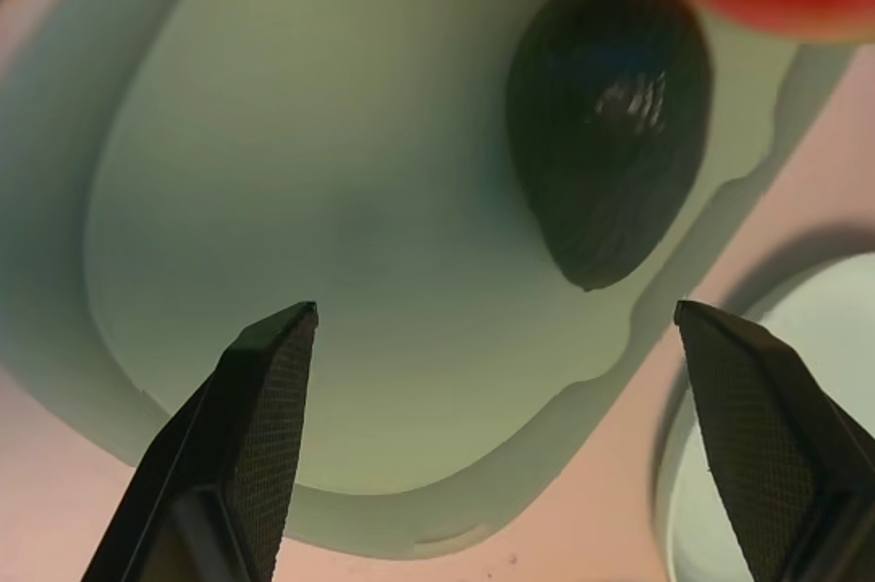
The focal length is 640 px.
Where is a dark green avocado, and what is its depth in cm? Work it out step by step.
Location: (608, 88)
Opposite edges: (508, 129), (707, 129)
Apparent size = 707 - 508 = 199 px
Actual size: about 6.1 cm
Distance from the camera = focal length * actual size / apparent size = 640 * 6.1 / 199 = 19.6 cm
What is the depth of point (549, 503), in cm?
24.3
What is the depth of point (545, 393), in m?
0.231
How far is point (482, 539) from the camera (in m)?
0.236
